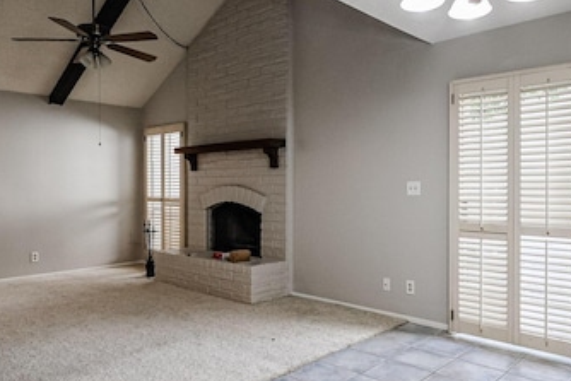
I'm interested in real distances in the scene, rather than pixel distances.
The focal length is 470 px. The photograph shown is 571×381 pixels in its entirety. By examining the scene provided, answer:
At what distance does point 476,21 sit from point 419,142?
3.53ft

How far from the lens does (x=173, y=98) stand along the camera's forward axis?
699 centimetres

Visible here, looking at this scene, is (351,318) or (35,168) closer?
(351,318)

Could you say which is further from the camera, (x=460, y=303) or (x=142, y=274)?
(x=142, y=274)

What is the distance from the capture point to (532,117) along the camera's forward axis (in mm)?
3383

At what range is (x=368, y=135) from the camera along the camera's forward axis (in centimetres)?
448

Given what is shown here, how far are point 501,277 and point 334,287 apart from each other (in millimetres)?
1754

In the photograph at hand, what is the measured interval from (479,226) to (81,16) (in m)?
4.83

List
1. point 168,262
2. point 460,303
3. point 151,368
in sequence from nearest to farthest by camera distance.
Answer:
point 151,368 < point 460,303 < point 168,262

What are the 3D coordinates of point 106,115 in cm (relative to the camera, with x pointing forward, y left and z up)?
(724, 276, 117)

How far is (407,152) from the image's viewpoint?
4175 millimetres

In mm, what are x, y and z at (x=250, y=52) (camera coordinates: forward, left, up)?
(5634, 424, 1683)

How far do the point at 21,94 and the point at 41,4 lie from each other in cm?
174

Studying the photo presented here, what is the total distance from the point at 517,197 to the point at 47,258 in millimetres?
6024

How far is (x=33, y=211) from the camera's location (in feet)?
21.1

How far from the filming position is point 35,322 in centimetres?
432

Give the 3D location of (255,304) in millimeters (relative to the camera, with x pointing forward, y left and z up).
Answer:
(4813, 306, -1173)

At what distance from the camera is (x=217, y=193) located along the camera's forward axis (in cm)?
603

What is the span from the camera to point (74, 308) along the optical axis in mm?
4790

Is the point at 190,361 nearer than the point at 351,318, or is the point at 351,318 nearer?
the point at 190,361

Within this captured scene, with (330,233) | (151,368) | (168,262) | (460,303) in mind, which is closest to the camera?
(151,368)

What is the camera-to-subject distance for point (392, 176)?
4297mm

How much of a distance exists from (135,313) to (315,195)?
215 centimetres
